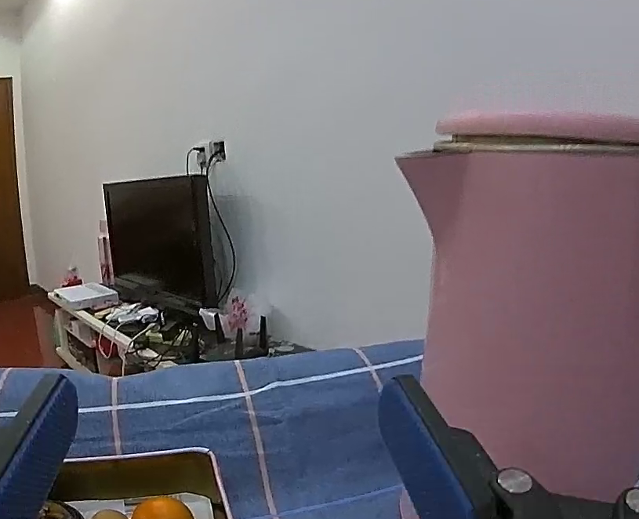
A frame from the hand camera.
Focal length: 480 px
**Question:** distance the kettle near (558,309) and pixel (515,199)
**Answer:** The Euclidean distance from the kettle near (558,309) to pixel (515,199) measures 0.042m.

**Question:** How big is the depth gap between pixel (129,85) and the kettle near (558,309)?
**Answer:** Along the optical axis, pixel (129,85) lies beyond the kettle near (558,309) by 1.942m.

**Question:** Depth of pixel (500,54) from the viewer?
**Answer:** The camera sees pixel (500,54) at a depth of 0.923m.

**Question:** Pixel (350,449) and pixel (121,148): which of them is farther from the lens?
**Answer:** Between pixel (350,449) and pixel (121,148), the one lying at greater depth is pixel (121,148).

